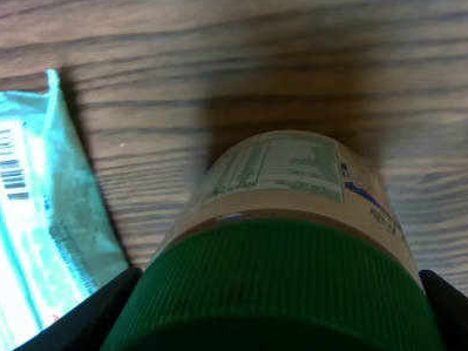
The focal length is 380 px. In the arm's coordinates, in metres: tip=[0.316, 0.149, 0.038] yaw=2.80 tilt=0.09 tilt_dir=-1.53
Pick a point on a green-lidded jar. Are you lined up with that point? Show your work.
Green-lidded jar: at (280, 282)
Going straight down, the gripper lands at: (288, 202)
Offset right in the image: about 0.001 m
Offset up in the image: about 0.026 m, ignoring height (the point only appears below the landing spot because of the viewpoint)
Image right, in the arm's axes = (cos(yaw), sin(yaw)) = (cos(2.80), sin(2.80)) = (-0.942, 0.335)
Image up, in the arm's axes = (-sin(yaw), cos(yaw)) = (-0.335, -0.942)
Move = offset right * image right + offset up * image up = 0.001 * (-0.942, 0.335) + 0.026 * (-0.335, -0.942) = (-0.010, -0.024) m
Target = tip + move = (0.316, 0.149) + (-0.010, -0.024) = (0.306, 0.125) m
Length of the move = sqrt((-0.010)^2 + (-0.024)^2) = 0.026 m
Lined up (within 0.02 m)? 0.026 >= 0.02, so no
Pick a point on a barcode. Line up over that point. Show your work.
Barcode: at (9, 168)
Going straight down, the gripper lands at: (288, 202)
Offset right in the image: about -0.088 m
Offset up in the image: about 0.018 m
Image right, in the arm's axes = (cos(yaw), sin(yaw)) = (cos(2.80), sin(2.80)) = (-0.942, 0.335)
Image up, in the arm's axes = (-sin(yaw), cos(yaw)) = (-0.335, -0.942)
Move = offset right * image right + offset up * image up = -0.088 * (-0.942, 0.335) + 0.018 * (-0.335, -0.942) = (0.077, -0.046) m
Target = tip + move = (0.316, 0.149) + (0.077, -0.046) = (0.393, 0.103) m
Length of the move = sqrt(0.077^2 + (-0.046)^2) = 0.090 m
Lined up to begin with (within 0.02 m)? 0.090 >= 0.02, so no
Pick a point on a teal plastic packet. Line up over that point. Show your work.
Teal plastic packet: at (18, 251)
Going straight down, the gripper lands at: (288, 202)
Offset right in the image: about -0.090 m
Offset up in the image: about -0.012 m
Image right, in the arm's axes = (cos(yaw), sin(yaw)) = (cos(2.80), sin(2.80)) = (-0.942, 0.335)
Image up, in the arm's axes = (-sin(yaw), cos(yaw)) = (-0.335, -0.942)
Move = offset right * image right + offset up * image up = -0.090 * (-0.942, 0.335) + (-0.012) * (-0.335, -0.942) = (0.089, -0.019) m
Target = tip + move = (0.316, 0.149) + (0.089, -0.019) = (0.405, 0.130) m
Length of the move = sqrt(0.089^2 + (-0.019)^2) = 0.091 m
Lined up to begin with (within 0.02 m)? 0.091 >= 0.02, so no
